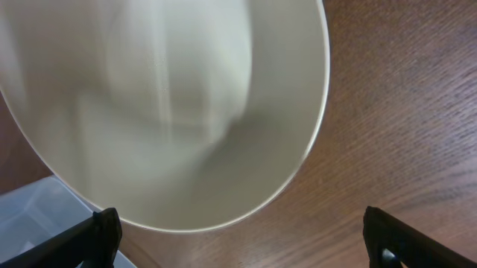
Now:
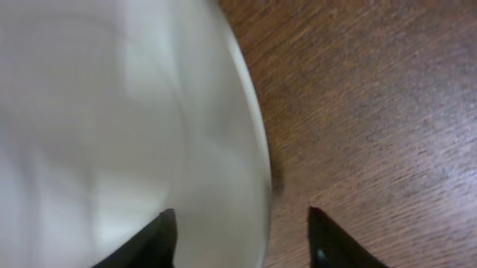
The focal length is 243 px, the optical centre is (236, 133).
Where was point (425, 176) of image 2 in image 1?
[374, 93]
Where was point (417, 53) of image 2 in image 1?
[353, 13]
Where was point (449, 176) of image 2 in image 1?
[389, 90]
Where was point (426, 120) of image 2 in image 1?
[367, 55]
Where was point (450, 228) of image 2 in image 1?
[396, 126]
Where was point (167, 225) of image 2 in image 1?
on the gripper
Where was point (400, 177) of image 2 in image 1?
[358, 96]
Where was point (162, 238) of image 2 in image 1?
on the gripper
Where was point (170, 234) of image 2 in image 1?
on the gripper
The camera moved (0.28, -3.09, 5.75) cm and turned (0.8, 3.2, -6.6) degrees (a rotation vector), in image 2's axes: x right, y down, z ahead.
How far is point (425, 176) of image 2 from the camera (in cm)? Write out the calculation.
In image 1: (374, 93)
Lens distortion: small
Without the rotation = (374, 93) rotated by (-0.8, -3.2, 6.6) degrees = (360, 112)
Parallax in x = 360 - 425 = -65 px
Pixels from centre = 360 - 236 = 124 px
Depth = (focal length * move right - pixels from centre * move ahead) / parallax = (243 * 0.28 - 124 * 5.75) / (-65) = (68.04 - 713) / (-65) = -644.96 / (-65) = 9.9 cm
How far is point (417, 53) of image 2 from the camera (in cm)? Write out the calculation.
In image 1: (353, 13)
Lens distortion: small
Without the rotation = (353, 13) rotated by (-0.8, -3.2, 6.6) degrees = (348, 33)
Parallax in x = 348 - 417 = -69 px
Pixels from centre = 348 - 236 = 112 px
Depth = (focal length * move right - pixels from centre * move ahead) / parallax = (243 * 0.28 - 112 * 5.75) / (-69) = (68.04 - 644) / (-69) = -575.96 / (-69) = 8.3 cm
